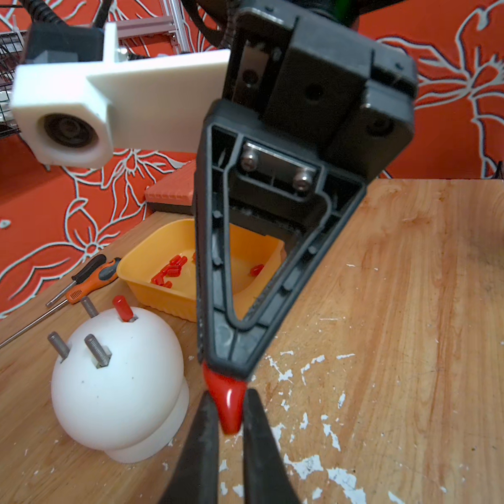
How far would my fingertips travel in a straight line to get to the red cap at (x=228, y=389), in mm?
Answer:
10 mm
